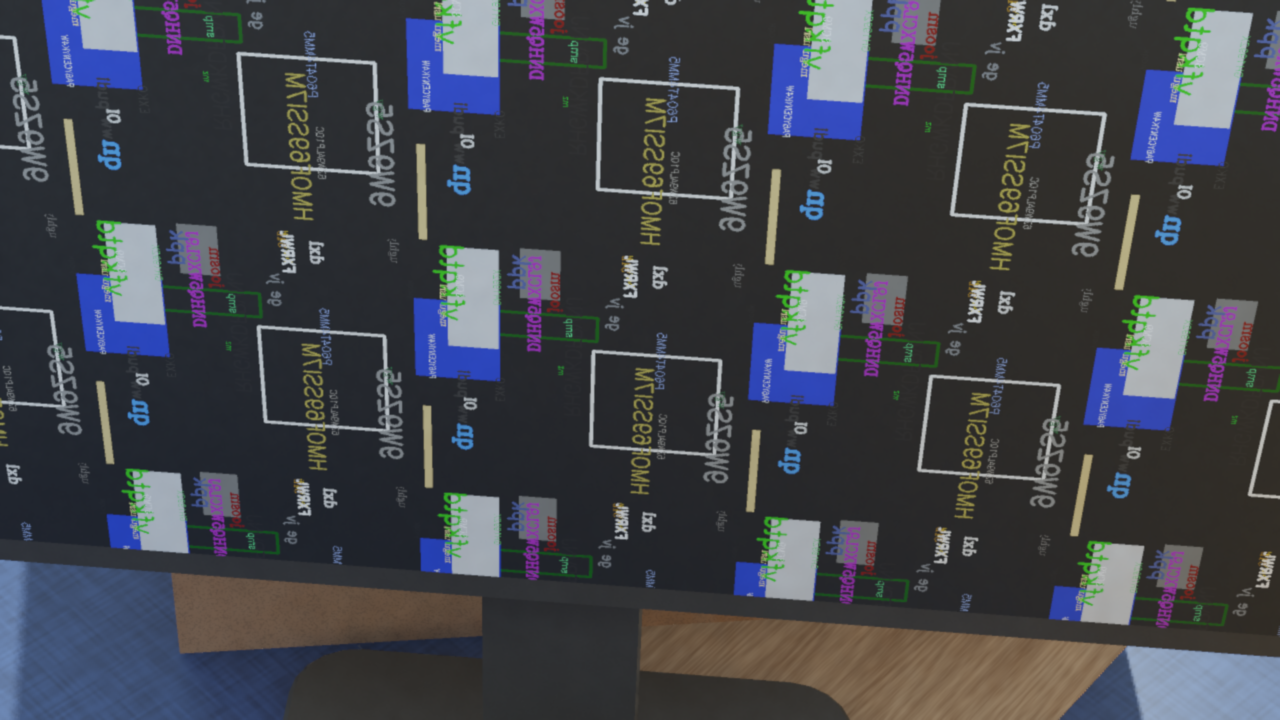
The camera sees the spot at (130, 354) at a depth of 95.9 cm.
Of the pair the spot at (1259, 660) and the spot at (985, 601), the one farther out is the spot at (1259, 660).
Of the spot at (687, 593) and the spot at (709, 619), the one farther from the camera is the spot at (709, 619).
